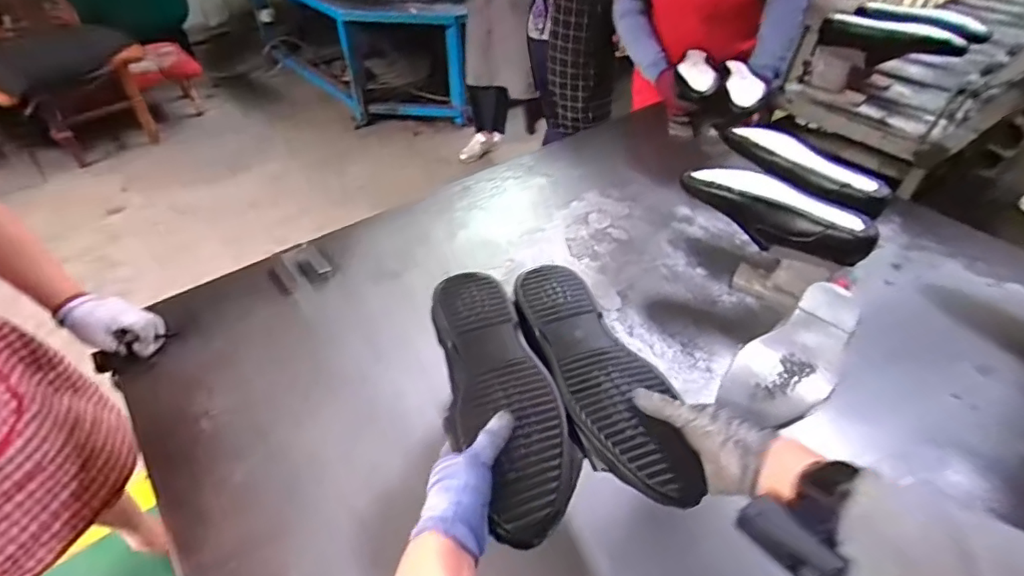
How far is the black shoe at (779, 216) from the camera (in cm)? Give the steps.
Opposite edges: (681, 176), (867, 256)
Real span parallel to the image plane ≈ 32.9 cm
Span in pixels = √((867 - 681)² + (256 - 176)²) = 202 px
Focal length ≈ 510 px
Distance = focal length × real span / span in pixels = 510 × 32.9 / 202 = 83.1 cm
